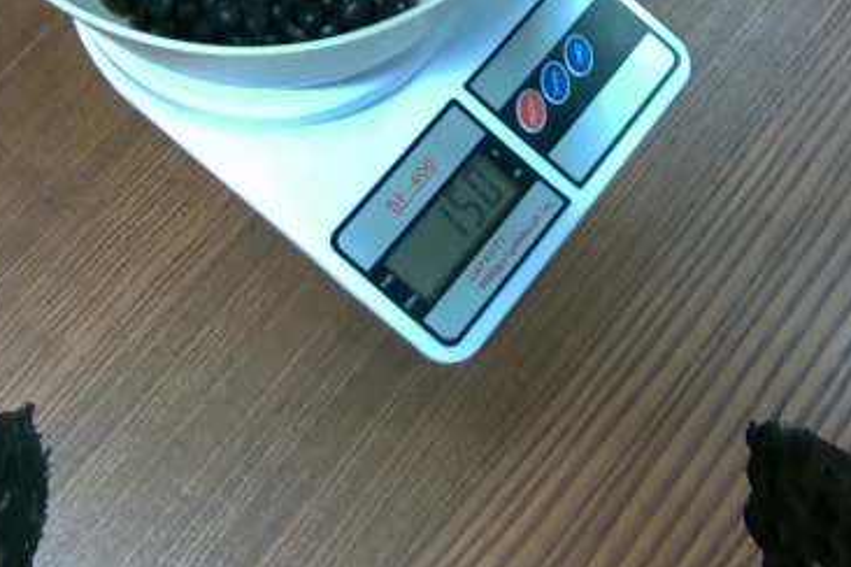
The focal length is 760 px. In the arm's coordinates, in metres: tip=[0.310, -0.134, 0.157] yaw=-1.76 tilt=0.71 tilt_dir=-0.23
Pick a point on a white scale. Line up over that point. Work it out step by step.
White scale: at (428, 168)
Going straight down, the gripper lands at: (390, 415)
Error right in the picture ≈ 0.011 m
Error up in the picture ≈ 0.084 m
Picture right, in the arm's axes = (cos(yaw), sin(yaw)) = (cos(-1.76), sin(-1.76)) = (-0.188, -0.982)
Picture up, in the arm's axes = (-sin(yaw), cos(yaw)) = (0.982, -0.188)
Move = error right × picture right + error up × picture up = 0.011 × (-0.188, -0.982) + 0.084 × (0.982, -0.188) = (0.080, -0.027) m
New position = tip + move = (0.310, -0.134) + (0.080, -0.027) = (0.390, -0.161) m
Length of the move = √(0.080² + (-0.027)²) = 0.084 m
Lined up already (within 0.02 m)? 0.084 ≥ 0.02, so no
